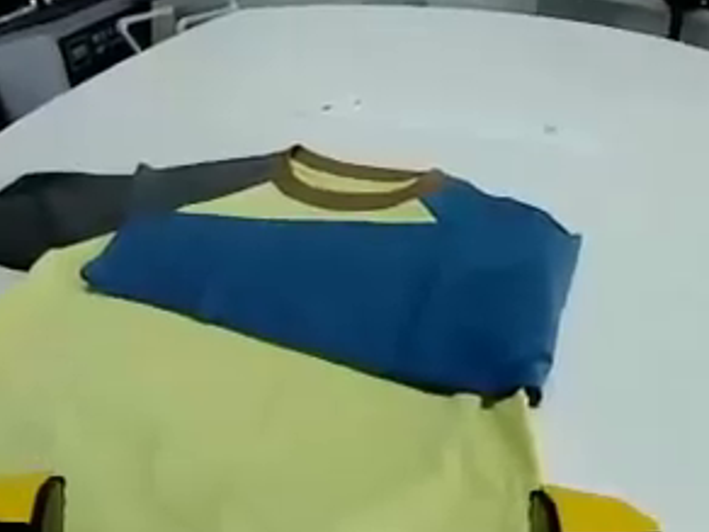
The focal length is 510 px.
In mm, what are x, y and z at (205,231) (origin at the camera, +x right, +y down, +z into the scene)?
(-103, -24, 345)

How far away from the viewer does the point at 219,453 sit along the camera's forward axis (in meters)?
0.22

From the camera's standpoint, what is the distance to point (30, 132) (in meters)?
0.57

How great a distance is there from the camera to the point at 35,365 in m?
0.26

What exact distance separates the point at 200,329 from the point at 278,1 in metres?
2.61

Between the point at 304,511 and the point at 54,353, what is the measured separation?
17.9cm

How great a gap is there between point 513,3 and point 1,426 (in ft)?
8.79

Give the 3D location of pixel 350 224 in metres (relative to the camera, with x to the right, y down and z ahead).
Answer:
(-0.002, -0.028, 0.345)

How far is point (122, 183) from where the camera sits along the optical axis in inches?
16.48

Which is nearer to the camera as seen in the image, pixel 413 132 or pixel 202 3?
pixel 413 132

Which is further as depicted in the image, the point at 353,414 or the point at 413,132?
the point at 413,132

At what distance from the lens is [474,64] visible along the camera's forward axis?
2.067 feet

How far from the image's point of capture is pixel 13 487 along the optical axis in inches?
3.22

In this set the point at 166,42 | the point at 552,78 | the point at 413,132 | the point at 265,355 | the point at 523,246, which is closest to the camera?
the point at 265,355

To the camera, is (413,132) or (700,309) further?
(413,132)

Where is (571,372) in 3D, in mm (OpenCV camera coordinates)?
(112, 54, 242)

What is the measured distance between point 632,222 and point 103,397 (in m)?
0.37

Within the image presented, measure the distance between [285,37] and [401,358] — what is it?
716 mm

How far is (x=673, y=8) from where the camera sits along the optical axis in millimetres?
1490

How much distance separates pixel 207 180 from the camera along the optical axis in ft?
1.33

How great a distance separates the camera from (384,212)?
0.35m

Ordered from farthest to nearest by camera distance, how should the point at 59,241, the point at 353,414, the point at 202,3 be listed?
the point at 202,3
the point at 59,241
the point at 353,414

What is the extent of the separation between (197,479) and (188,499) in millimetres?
11
